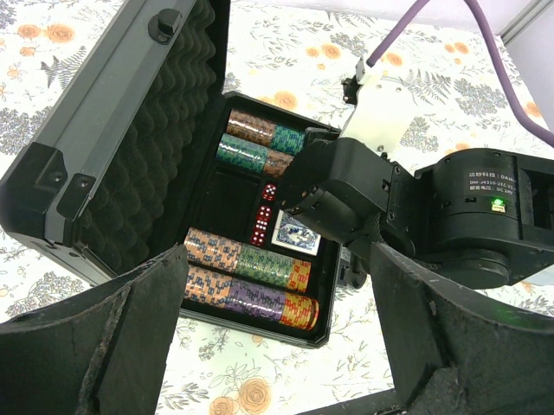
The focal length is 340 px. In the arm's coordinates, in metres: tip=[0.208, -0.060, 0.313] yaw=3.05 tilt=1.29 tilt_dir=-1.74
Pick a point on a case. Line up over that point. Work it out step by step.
Case: at (279, 251)
Spot straight below the gripper: (220, 317)
Gap right in the picture ≈ 0.073 m
Gap up in the picture ≈ 0.089 m
Picture right, in the arm's axes = (cos(yaw), sin(yaw)) = (cos(3.05), sin(3.05)) = (-0.996, 0.091)
Picture up, in the arm's axes = (-sin(yaw), cos(yaw)) = (-0.091, -0.996)
Move = gap right × picture right + gap up × picture up = 0.073 × (-0.996, 0.091) + 0.089 × (-0.091, -0.996) = (-0.081, -0.082) m
New position = tip + move = (0.208, -0.060) + (-0.081, -0.082) = (0.127, -0.142) m
Length of the move = √((-0.081)² + (-0.082)²) = 0.115 m
Lined up before moving (within 0.02 m)? 0.115 ≥ 0.02, so no
